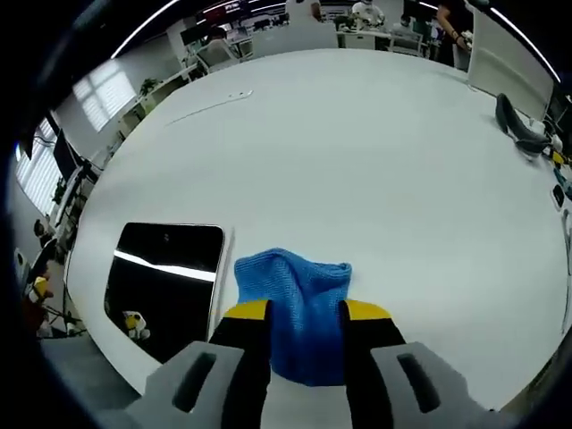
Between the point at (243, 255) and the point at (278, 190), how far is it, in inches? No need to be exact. Roughly 3 in in a straight line.
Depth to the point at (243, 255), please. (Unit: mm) Around 160 mm.
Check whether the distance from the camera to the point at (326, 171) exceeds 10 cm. Yes.
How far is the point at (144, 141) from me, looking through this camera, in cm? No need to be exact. Approximately 39 cm.
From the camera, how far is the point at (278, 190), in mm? Close to 192 mm.
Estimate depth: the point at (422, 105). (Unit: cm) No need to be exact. 25 cm from the camera.
